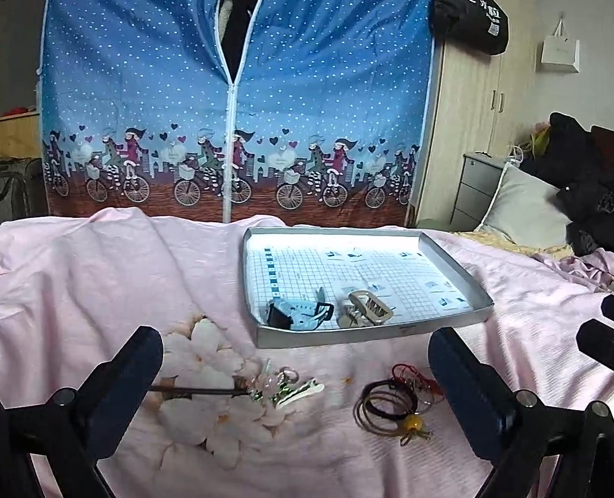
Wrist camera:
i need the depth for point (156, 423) Roughly 210 mm.
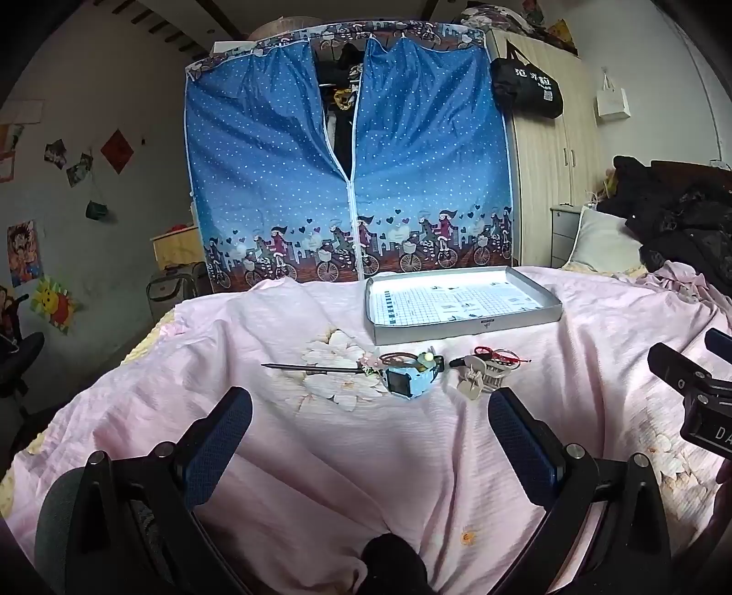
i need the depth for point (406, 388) Roughly 324 mm.
